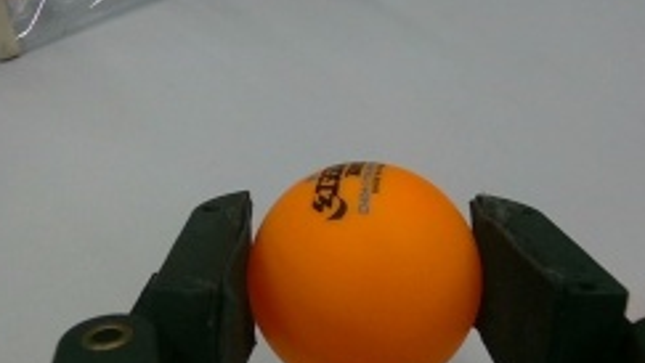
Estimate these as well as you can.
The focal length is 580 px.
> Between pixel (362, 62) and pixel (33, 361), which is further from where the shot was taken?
pixel (362, 62)
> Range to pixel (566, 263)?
2.9 inches
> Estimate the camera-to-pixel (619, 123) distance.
10.8 inches
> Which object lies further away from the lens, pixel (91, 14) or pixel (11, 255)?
pixel (91, 14)
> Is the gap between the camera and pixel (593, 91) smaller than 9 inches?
no
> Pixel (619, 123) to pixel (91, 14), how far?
10.6 inches
